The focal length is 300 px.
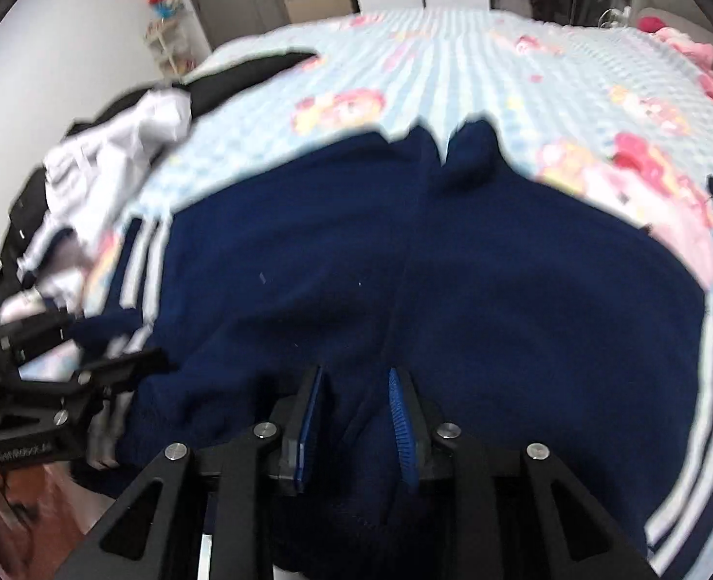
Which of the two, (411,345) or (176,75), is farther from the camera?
(176,75)

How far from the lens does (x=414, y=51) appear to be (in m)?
0.421

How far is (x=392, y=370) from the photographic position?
0.110m

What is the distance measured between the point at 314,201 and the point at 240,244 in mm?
51

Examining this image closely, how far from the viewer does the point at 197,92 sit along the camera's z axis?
39.5 centimetres

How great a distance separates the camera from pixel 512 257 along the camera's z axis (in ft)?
0.423

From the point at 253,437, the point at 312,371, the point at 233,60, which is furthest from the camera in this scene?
the point at 233,60

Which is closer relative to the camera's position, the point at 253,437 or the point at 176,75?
the point at 253,437

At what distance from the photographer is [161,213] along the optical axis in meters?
0.224

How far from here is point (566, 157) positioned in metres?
0.178

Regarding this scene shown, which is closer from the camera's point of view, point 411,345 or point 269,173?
point 411,345

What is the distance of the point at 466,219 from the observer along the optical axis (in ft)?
0.493

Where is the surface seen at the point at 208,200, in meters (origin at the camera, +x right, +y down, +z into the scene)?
(-0.116, -0.071, 0.209)

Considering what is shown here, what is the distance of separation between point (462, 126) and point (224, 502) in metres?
0.229

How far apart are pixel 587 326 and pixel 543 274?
0.105ft

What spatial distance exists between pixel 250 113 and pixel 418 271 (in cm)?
35.2

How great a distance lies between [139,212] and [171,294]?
0.483 ft

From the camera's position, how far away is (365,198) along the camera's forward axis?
0.168 meters

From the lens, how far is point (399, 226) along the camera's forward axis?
0.150 m

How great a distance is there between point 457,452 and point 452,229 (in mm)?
111

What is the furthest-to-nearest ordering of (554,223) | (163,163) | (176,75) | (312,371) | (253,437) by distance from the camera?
1. (176,75)
2. (163,163)
3. (554,223)
4. (312,371)
5. (253,437)

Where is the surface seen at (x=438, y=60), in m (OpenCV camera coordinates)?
(0.131, -0.369, 0.364)

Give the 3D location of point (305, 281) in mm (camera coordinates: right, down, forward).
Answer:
(-23, -4, 135)
